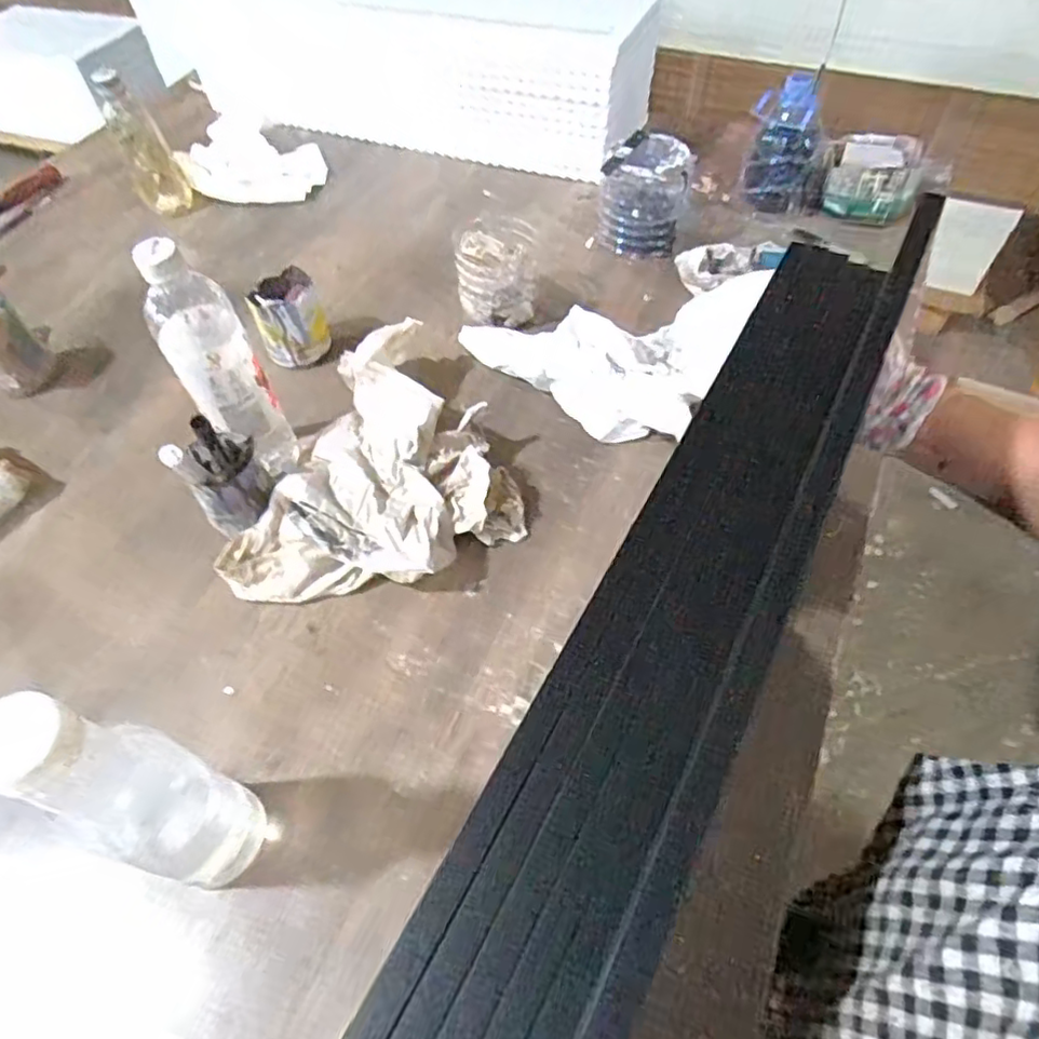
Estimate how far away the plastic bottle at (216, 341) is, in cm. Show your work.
Opposite edges: (147, 238), (277, 474)
Real size ≈ 22.0 cm
Size in pixels = √((277 − 147)² + (474 − 238)²) = 269 px
Focal length ≈ 680 px
Depth = focal length × real size / size in pixels = 680 × 22.0 / 269 = 55.6 cm
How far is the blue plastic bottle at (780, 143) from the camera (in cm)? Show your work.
Opposite edges: (798, 72), (769, 213)
Real size ≈ 16.8 cm
Size in pixels = √((798 − 769)² + (213 − 72)²) = 144 px
Depth = focal length × real size / size in pixels = 680 × 16.8 / 144 = 79.3 cm
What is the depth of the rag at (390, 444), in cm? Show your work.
Opposite edges: (218, 576), (500, 463)
Real size ≈ 26.9 cm
Size in pixels = √((500 − 218)² + (576 − 463)²) = 304 px
Depth = focal length × real size / size in pixels = 680 × 26.9 / 304 = 60.2 cm
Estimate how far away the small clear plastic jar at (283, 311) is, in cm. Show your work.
Opposite edges: (274, 274), (311, 367)
Real size ≈ 10.4 cm
Size in pixels = √((311 − 274)² + (367 − 274)²) = 100 px
Depth = focal length × real size / size in pixels = 680 × 10.4 / 100 = 70.7 cm
